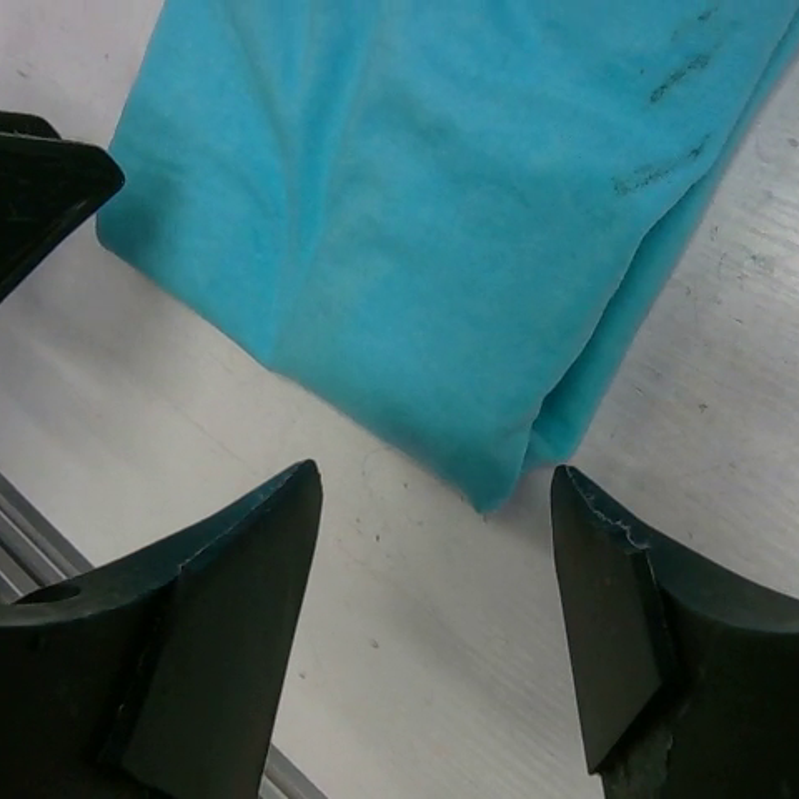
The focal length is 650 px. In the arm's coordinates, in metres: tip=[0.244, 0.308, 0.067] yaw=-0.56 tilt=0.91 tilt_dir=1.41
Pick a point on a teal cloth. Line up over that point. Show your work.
Teal cloth: at (433, 207)
Where the gripper would land: (481, 466)
Offset right in the picture: about -0.014 m
Offset up in the picture: about 0.068 m
Picture right, in the arm's axes = (cos(yaw), sin(yaw)) = (cos(-0.56), sin(-0.56)) = (0.847, -0.531)
Picture up, in the arm's axes = (-sin(yaw), cos(yaw)) = (0.531, 0.847)
Move = offset right * picture right + offset up * picture up = -0.014 * (0.847, -0.531) + 0.068 * (0.531, 0.847) = (0.024, 0.065) m
Target = tip + move = (0.244, 0.308) + (0.024, 0.065) = (0.268, 0.373) m
Length of the move = sqrt(0.024^2 + 0.065^2) = 0.069 m
Lined up to begin with (within 0.02 m)? 0.069 >= 0.02, so no
